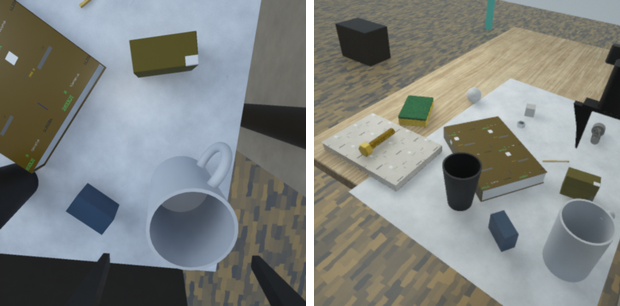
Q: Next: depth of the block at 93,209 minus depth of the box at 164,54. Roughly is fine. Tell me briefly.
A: Estimated 0.05 m.
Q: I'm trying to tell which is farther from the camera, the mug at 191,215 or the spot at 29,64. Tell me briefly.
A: The mug at 191,215.
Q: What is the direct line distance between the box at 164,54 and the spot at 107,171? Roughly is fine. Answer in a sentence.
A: They're about 0.16 m apart.
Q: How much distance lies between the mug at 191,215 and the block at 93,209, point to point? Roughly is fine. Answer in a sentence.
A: They're about 0.12 m apart.
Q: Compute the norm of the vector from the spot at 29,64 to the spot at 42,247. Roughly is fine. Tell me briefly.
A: Just about 0.24 m.
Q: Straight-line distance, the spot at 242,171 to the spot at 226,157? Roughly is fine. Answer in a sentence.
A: My estimate is 0.94 m.
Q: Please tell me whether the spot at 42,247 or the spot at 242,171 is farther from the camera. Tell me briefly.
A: The spot at 242,171.
